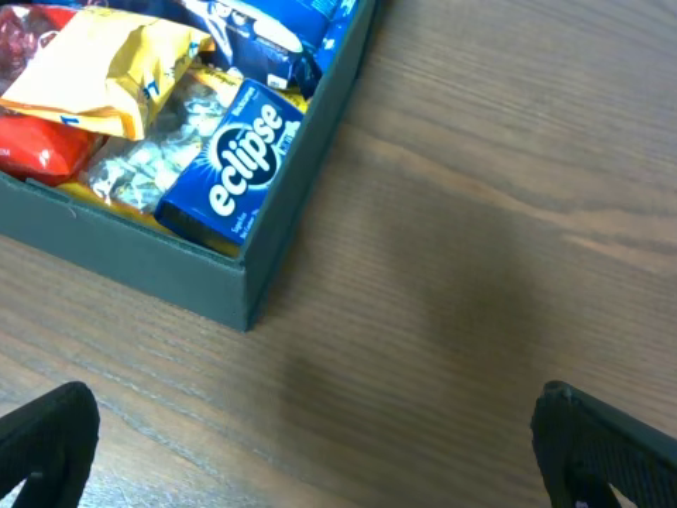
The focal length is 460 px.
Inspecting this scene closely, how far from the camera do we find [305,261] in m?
0.234

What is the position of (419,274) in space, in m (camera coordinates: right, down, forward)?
(0.042, 0.011, 0.242)

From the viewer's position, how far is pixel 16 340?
19.2 cm

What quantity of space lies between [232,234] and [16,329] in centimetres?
11.5

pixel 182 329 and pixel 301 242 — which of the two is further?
pixel 301 242

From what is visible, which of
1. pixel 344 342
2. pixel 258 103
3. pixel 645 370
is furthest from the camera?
pixel 645 370

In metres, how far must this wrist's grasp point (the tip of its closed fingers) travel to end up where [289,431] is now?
0.114

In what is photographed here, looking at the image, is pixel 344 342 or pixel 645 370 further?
pixel 645 370

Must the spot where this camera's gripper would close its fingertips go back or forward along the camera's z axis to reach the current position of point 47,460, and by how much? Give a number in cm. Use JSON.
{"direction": "back", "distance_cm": 1.9}

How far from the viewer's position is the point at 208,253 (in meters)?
0.143

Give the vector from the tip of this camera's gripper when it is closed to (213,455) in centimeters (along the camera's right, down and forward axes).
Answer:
(-4.6, 5.0, 9.5)

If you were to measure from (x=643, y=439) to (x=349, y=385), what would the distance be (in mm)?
151

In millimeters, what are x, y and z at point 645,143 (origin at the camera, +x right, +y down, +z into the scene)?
(202, -73, 313)

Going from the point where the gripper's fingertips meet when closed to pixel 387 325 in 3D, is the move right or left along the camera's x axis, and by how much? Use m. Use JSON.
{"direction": "right", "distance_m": 0.030}

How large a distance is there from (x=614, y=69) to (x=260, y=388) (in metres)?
0.332

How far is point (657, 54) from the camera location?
0.355 meters

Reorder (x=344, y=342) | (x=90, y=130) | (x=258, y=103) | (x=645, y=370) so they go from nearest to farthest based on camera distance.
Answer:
(x=90, y=130) < (x=258, y=103) < (x=344, y=342) < (x=645, y=370)

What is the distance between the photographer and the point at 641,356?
0.246 m

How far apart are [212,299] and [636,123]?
0.306m

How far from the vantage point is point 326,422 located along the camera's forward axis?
203 mm

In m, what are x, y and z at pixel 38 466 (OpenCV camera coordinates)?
(-0.051, 0.036, 0.074)

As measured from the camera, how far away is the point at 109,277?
8.22 inches

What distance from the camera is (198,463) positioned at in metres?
0.187

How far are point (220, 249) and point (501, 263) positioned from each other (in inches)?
6.15

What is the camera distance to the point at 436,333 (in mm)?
230

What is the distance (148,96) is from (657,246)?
0.287 m

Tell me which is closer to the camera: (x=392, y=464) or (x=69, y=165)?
(x=69, y=165)
